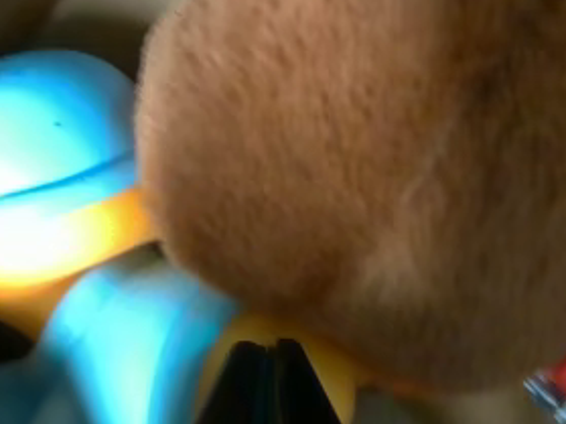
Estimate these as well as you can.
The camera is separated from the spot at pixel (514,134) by 89 mm.
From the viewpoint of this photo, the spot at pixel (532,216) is 92 mm away.
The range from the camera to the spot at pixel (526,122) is 88 mm.
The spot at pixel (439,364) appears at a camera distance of 99 mm.
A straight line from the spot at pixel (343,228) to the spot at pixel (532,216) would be 26 mm long.
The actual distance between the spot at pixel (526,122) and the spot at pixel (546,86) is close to 5 mm.
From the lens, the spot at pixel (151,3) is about 147 mm away.
